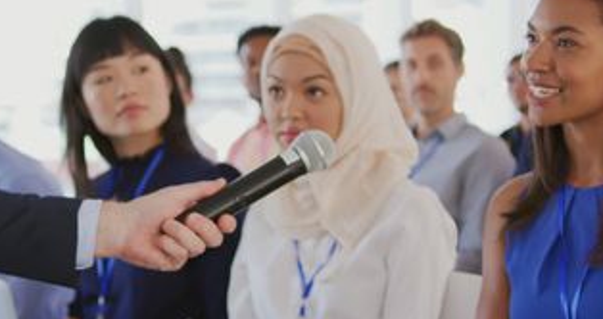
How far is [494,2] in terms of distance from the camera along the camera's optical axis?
14.2 metres

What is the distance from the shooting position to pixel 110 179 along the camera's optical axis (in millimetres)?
3439

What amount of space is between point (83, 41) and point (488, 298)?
5.40 ft

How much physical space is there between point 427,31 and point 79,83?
9.52 ft

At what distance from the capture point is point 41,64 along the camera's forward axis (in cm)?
1050

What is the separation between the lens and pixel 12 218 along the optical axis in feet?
5.95

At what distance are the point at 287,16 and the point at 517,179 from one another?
9.75m

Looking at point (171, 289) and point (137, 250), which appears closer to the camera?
point (137, 250)

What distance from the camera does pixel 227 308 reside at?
3046 millimetres

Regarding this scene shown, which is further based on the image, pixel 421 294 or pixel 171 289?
pixel 171 289

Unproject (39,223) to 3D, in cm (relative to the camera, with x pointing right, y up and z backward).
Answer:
(-42, -10, -181)

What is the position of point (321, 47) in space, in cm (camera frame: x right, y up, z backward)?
(5, 29, -294)

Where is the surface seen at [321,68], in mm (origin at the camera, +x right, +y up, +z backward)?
(51, 235, -2947)

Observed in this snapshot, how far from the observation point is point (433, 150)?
5.42 metres

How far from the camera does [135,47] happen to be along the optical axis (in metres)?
3.46

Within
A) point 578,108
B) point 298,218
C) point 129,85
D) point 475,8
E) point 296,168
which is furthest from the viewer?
point 475,8

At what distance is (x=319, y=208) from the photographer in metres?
2.75

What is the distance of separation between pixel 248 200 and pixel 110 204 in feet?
0.86

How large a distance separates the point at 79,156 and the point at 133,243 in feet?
5.92

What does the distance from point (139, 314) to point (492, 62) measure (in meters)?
11.9

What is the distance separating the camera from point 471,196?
506 cm

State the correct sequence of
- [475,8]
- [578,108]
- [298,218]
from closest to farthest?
[578,108], [298,218], [475,8]

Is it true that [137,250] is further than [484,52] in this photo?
No
